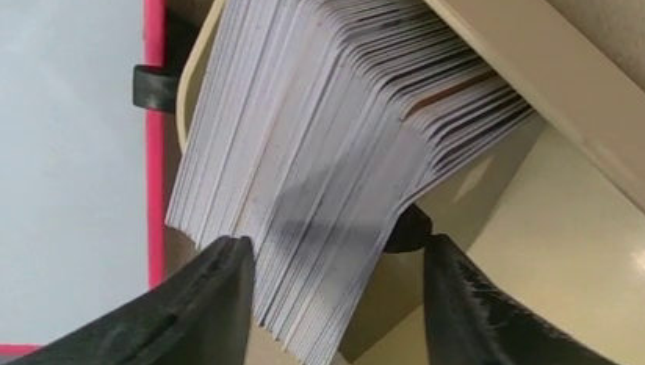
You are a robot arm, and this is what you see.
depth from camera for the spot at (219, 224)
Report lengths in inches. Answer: Approx. 6.6 inches
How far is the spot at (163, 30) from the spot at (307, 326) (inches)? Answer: Approx. 3.8 inches
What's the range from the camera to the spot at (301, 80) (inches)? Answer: Approx. 5.2 inches
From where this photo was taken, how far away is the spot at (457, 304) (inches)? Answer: Approx. 3.9 inches
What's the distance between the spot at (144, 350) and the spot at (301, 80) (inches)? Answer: Approx. 2.5 inches
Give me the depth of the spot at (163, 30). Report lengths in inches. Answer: Approx. 7.8 inches
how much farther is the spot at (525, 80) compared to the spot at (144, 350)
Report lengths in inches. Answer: Approx. 1.3 inches
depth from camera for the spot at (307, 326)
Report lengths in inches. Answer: Approx. 6.4 inches
